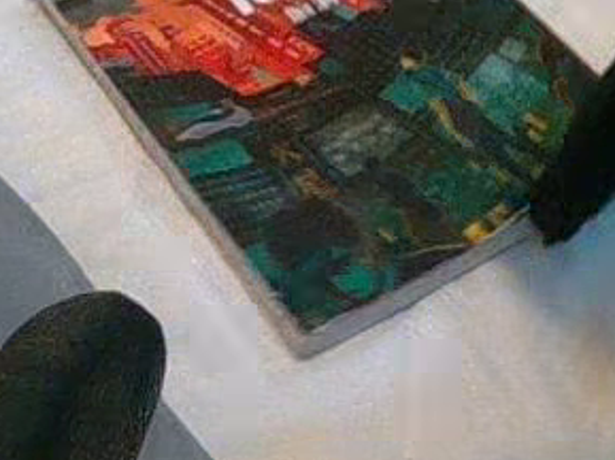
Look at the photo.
(1) I'd like the distance from the camera to the point at x=79, y=201. Tell me briefly.
Solution: 32.2 cm or so.
(2) Camera distance of the point at x=401, y=318? Tell me briefly.
Solution: Around 29.1 cm.
(3) please estimate depth for the point at x=98, y=162
Tell me briefly.
Solution: Depth: 33.2 cm.
(4) Is the point at x=399, y=311 less than 10 cm from the camera?
Solution: no
(5) Ranking the point at x=541, y=397 and the point at x=456, y=3 by distance from the camera, which comes out farther? Answer in a sentence.
Solution: The farther one is the point at x=456, y=3.
(6) the depth at the point at x=135, y=179? Tell me briefly.
Solution: 32.5 cm or so.
